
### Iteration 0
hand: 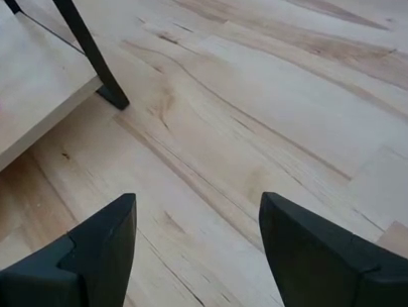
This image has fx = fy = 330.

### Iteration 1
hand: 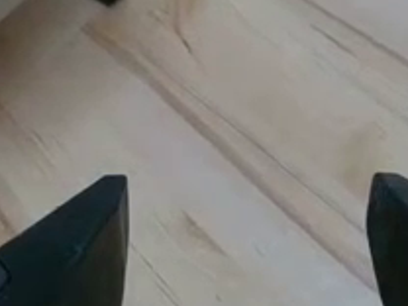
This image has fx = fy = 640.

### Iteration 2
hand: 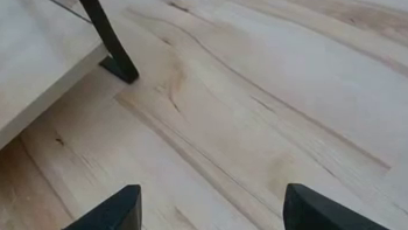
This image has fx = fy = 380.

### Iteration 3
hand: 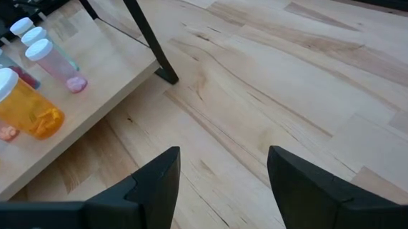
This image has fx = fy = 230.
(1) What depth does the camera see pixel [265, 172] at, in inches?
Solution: 7.9 in.
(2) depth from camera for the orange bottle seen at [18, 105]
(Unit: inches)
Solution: 8.5 in.
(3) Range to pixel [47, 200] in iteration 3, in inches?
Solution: 10.0 in.
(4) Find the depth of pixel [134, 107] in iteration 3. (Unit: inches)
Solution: 11.6 in.
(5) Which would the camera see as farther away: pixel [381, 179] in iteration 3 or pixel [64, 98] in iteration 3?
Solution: Pixel [64, 98] in iteration 3.
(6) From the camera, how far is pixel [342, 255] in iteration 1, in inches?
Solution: 8.1 in.
